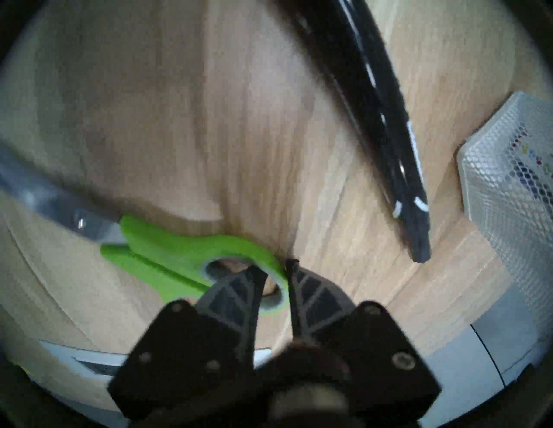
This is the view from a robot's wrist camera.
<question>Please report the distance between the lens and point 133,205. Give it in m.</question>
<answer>Roughly 0.081 metres from the viewpoint.</answer>
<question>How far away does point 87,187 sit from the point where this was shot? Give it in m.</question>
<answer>That's 0.072 metres.</answer>
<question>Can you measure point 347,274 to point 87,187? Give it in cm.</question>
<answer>About 15.3 centimetres.</answer>
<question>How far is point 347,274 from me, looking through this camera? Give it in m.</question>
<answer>0.143 metres, roughly.</answer>
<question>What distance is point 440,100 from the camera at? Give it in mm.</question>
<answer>About 80 millimetres from the camera.</answer>
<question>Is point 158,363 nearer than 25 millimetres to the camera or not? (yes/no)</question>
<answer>No.</answer>
